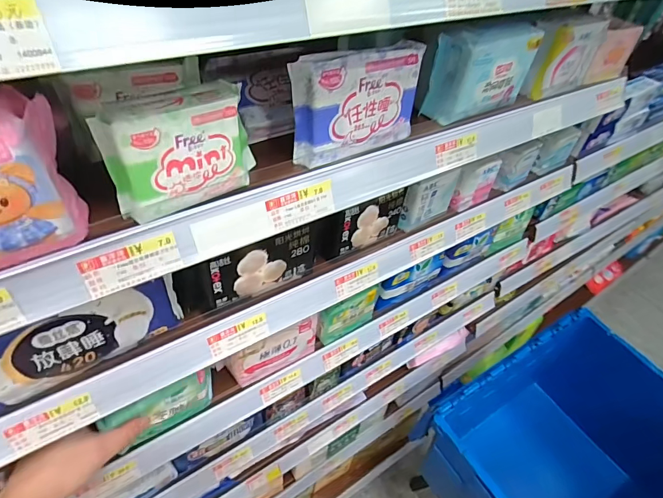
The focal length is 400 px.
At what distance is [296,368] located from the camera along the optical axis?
57.7cm

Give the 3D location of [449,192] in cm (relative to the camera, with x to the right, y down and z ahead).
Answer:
(15.7, -7.5, 53.4)

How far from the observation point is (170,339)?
384 millimetres

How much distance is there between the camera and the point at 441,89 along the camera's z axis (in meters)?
0.406

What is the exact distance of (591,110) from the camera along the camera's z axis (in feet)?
1.917

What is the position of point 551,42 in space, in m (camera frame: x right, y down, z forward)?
(0.246, -0.231, 0.447)

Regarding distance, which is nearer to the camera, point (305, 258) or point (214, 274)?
point (214, 274)

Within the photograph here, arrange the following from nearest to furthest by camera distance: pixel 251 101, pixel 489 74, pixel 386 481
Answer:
pixel 251 101 → pixel 489 74 → pixel 386 481

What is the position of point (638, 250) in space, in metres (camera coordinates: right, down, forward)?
(1.730, 0.010, 2.255)

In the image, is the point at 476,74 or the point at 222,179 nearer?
the point at 222,179

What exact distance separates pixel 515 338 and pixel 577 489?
0.533m

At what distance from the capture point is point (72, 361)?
32.8 cm

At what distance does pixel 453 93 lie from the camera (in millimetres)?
402

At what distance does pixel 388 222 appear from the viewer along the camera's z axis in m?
0.475

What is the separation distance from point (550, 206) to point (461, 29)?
1.822 feet

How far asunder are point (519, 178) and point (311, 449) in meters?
0.703

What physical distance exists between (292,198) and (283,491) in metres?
1.005

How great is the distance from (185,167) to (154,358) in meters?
0.207

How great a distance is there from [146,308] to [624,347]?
1265mm

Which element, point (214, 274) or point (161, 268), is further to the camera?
point (214, 274)

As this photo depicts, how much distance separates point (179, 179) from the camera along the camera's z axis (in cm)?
27.0

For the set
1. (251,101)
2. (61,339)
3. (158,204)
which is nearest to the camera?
(158,204)

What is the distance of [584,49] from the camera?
1.586 ft
